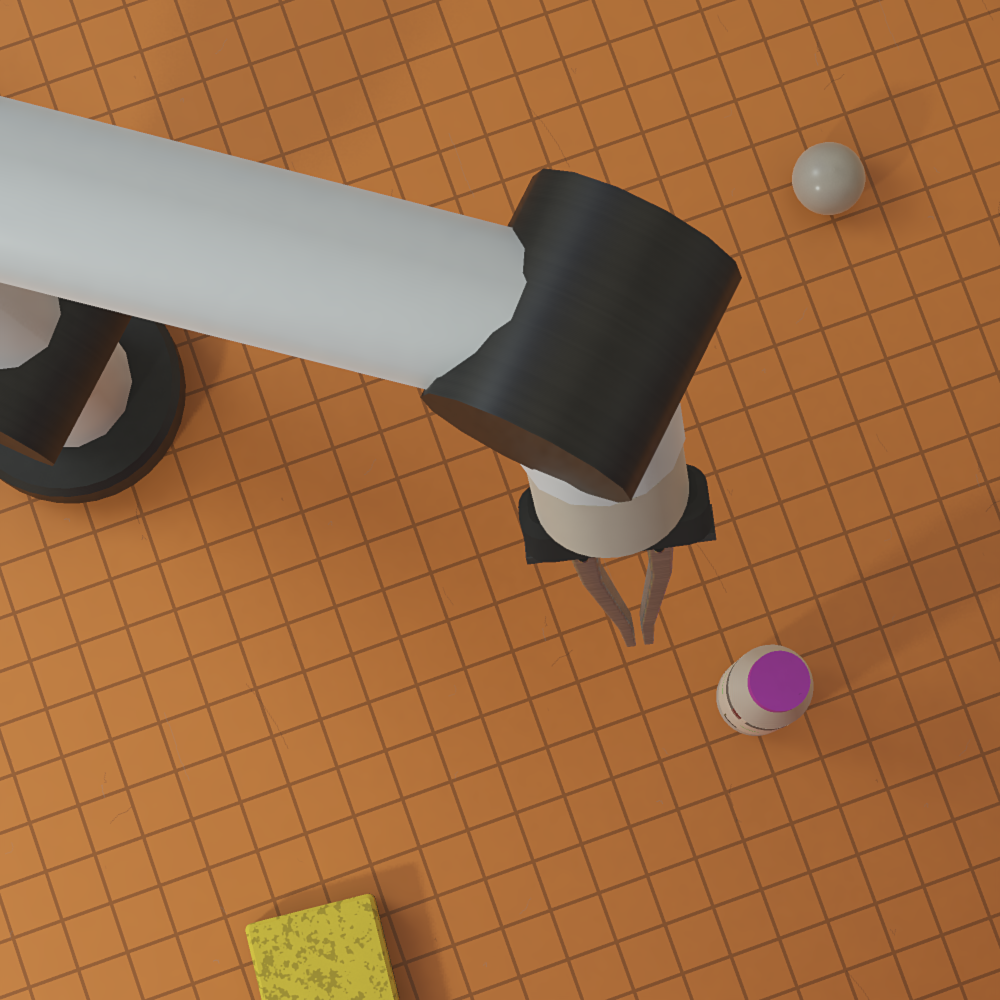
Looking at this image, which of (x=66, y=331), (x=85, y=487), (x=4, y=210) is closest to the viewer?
(x=4, y=210)

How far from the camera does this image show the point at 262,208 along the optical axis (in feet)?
3.46

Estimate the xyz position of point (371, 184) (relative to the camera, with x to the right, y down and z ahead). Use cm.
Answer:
(-7.1, -17.5, 151.1)

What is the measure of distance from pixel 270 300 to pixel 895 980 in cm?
59.9

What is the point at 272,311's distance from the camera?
1061mm

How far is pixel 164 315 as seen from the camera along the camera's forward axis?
3.519 ft

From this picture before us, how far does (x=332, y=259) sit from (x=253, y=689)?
1.530ft

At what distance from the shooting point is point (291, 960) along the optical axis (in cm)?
142.6

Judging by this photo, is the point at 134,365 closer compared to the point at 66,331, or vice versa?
the point at 66,331

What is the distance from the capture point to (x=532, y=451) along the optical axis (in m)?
1.09

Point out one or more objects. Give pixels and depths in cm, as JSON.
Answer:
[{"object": "bottle", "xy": [765, 690], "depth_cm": 134.7}]

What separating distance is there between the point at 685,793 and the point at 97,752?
12.49 inches

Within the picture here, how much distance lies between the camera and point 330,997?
56.06 inches

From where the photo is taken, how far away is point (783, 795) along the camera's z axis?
146.6 cm

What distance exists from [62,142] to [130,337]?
16.29 inches

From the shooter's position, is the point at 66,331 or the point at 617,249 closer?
the point at 617,249

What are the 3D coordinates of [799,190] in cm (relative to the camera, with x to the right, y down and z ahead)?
(16.3, -16.9, 148.4)

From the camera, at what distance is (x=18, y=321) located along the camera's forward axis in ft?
4.07
